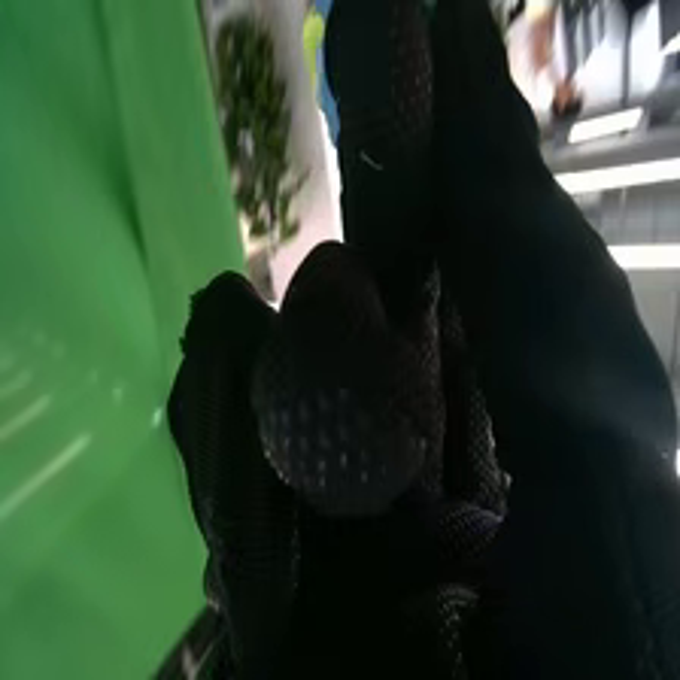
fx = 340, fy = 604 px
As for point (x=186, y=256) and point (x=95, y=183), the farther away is point (x=186, y=256).
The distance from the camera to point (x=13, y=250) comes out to 0.864 m.
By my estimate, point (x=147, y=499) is 1.174 m from the camera.
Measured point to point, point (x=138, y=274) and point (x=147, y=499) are 0.434 m apart.
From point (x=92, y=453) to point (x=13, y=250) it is 0.370 m.
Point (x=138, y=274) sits 1.110 m from the camera.
